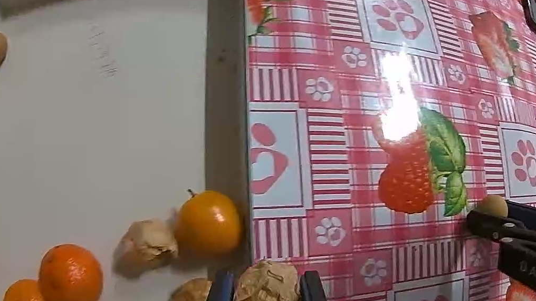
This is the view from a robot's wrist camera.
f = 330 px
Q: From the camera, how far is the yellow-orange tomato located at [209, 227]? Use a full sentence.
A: Relative to the camera, the yellow-orange tomato located at [209, 227] sits at a depth of 16.0 cm.
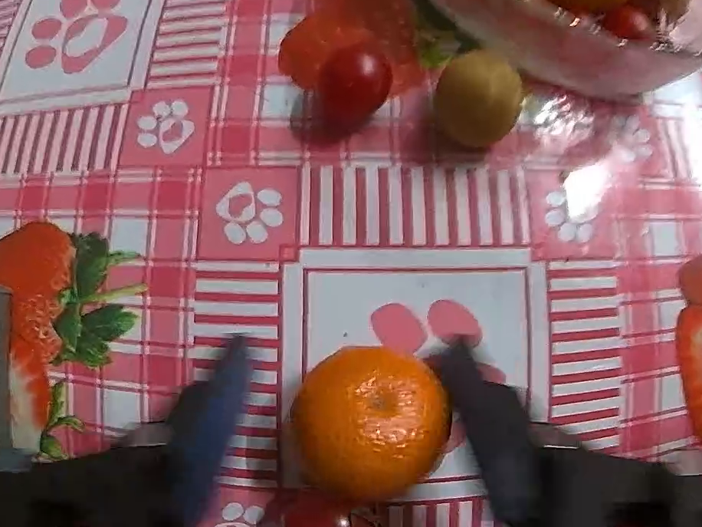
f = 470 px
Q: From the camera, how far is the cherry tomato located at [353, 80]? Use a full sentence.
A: Relative to the camera, the cherry tomato located at [353, 80] sits at a depth of 12.9 cm.
